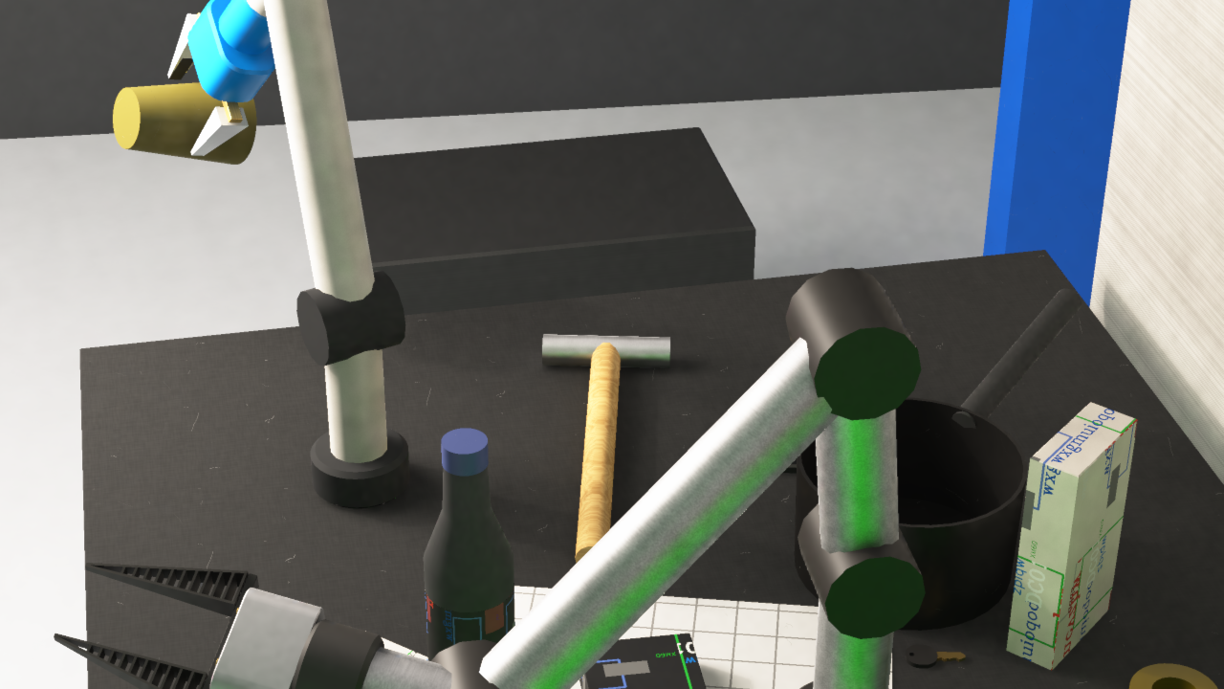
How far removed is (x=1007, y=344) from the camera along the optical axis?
79.06 inches

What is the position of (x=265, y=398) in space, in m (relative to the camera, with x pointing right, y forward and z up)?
(-0.294, 1.928, -0.046)

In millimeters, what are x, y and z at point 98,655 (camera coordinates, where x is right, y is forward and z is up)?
(-306, 1355, -185)

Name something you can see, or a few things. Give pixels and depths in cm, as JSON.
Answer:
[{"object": "key", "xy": [929, 656], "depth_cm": 163.7}, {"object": "hammer", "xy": [601, 414], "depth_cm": 186.3}]

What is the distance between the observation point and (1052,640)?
1617 mm

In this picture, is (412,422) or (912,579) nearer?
(912,579)

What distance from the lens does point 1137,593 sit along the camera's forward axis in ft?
5.600

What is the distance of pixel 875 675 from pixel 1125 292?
755 millimetres

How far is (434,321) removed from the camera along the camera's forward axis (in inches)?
80.21

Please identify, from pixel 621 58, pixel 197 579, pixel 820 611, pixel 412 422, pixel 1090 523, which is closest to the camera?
pixel 197 579

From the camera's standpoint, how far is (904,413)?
5.785 feet

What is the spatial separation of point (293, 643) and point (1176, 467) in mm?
822

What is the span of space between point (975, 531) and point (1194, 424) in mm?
461

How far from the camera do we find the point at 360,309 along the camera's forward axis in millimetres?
1716

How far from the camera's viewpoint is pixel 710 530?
134.9 cm

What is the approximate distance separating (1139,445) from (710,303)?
0.412 m

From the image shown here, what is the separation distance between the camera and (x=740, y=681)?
5.305 feet
